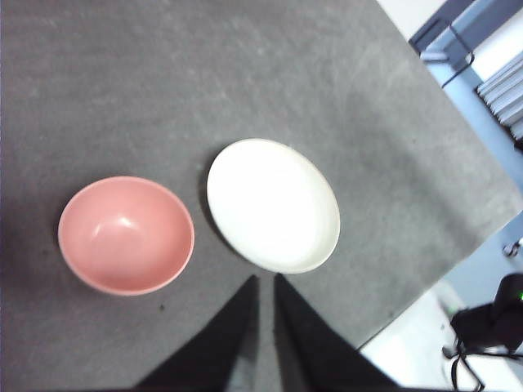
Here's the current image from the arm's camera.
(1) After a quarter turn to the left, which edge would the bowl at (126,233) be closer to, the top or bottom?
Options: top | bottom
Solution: bottom
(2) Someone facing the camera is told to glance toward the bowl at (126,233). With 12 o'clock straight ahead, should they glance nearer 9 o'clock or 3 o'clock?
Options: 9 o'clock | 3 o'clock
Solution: 3 o'clock
